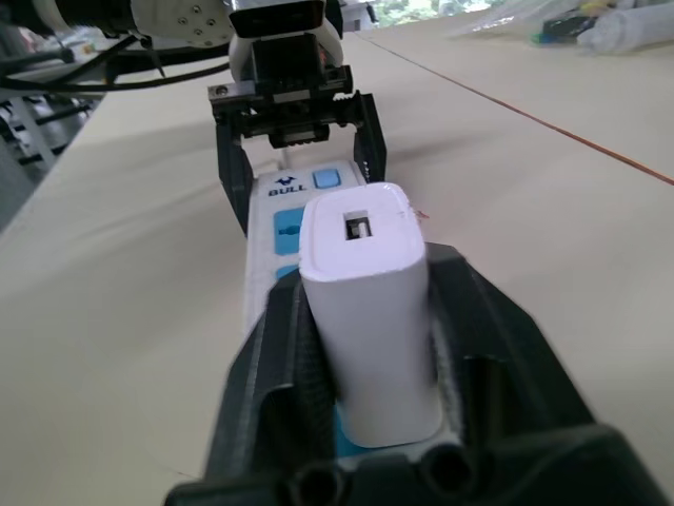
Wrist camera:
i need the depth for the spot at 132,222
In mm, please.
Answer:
I'd say 260 mm.
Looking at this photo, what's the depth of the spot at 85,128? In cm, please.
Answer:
It's 45.2 cm away.
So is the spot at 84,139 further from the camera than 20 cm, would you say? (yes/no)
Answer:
yes
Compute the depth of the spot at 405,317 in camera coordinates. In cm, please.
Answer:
Looks like 7.2 cm.
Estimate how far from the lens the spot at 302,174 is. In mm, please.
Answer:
Its depth is about 208 mm.
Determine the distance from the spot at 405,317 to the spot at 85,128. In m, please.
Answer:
About 0.496 m, straight-line.
